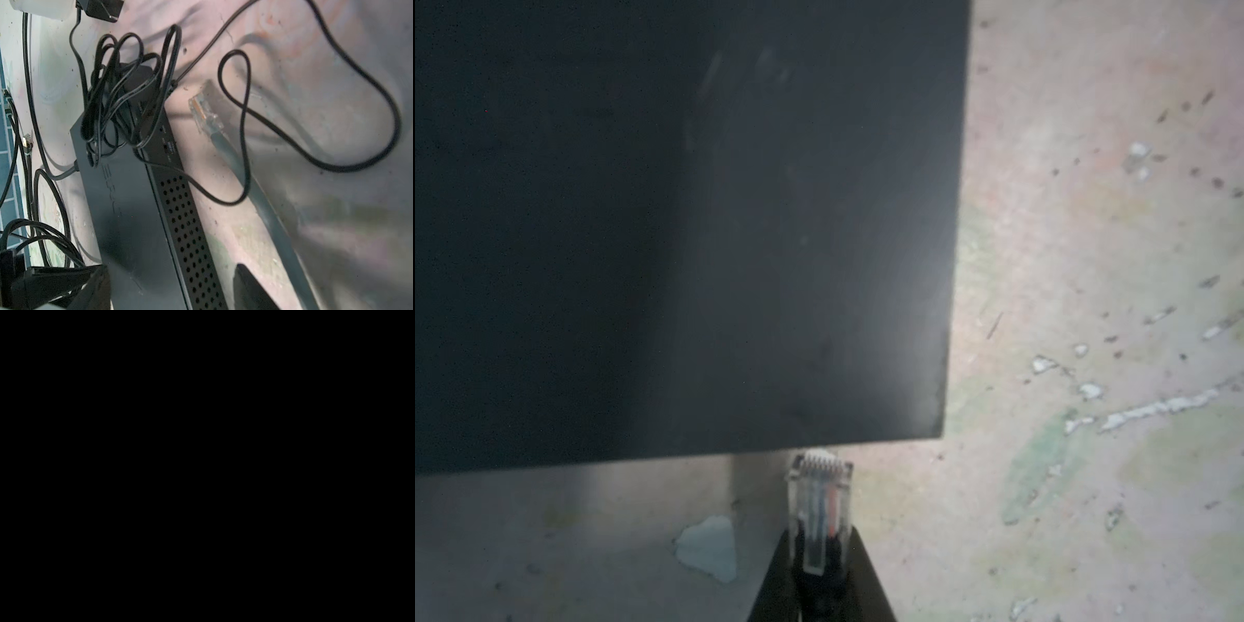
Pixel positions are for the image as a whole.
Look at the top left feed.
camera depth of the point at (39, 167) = 14 inches
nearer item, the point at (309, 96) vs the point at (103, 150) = The point at (309, 96)
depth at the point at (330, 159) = 4 inches
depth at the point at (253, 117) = 4 inches
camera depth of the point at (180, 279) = 5 inches
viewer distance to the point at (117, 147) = 5 inches
